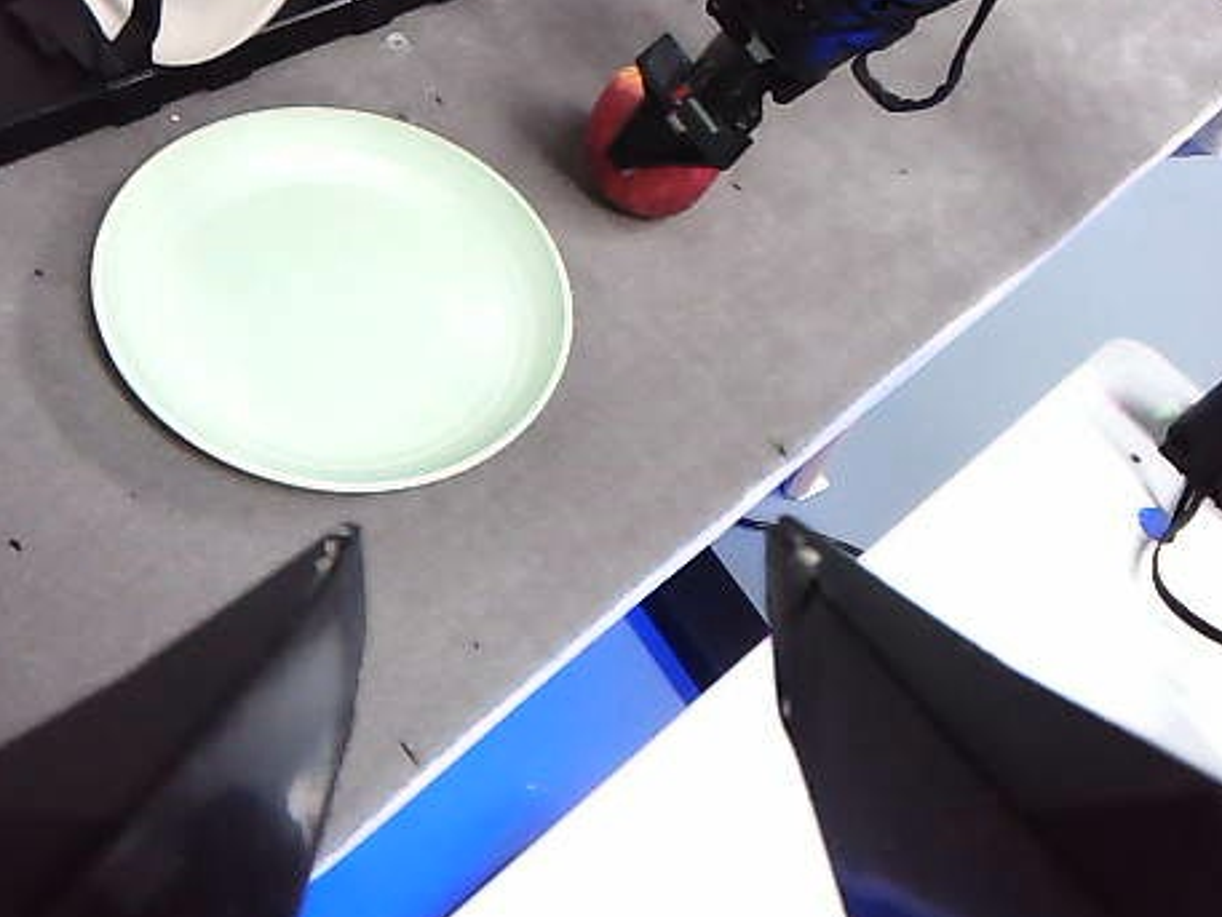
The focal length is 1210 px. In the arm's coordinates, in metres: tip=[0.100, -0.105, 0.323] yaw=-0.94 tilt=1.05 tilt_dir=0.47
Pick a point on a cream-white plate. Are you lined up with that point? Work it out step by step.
Cream-white plate: at (330, 295)
Spot straight below the gripper: below the picture
Error right in the picture ≈ -0.022 m
Error up in the picture ≈ 0.275 m
Picture right, in the arm's axes = (cos(yaw), sin(yaw)) = (cos(-0.94), sin(-0.94)) = (0.590, -0.808)
Picture up, in the arm's axes = (-sin(yaw), cos(yaw)) = (0.808, 0.590)
Move = error right × picture right + error up × picture up = -0.022 × (0.590, -0.808) + 0.275 × (0.808, 0.590) = (0.209, 0.180) m
Target = tip + move = (0.100, -0.105) + (0.209, 0.180) = (0.309, 0.075) m
Distance to move = √(0.209² + 0.180²) = 0.276 m
Lined up (within 0.02 m)? 0.276 ≥ 0.02, so no
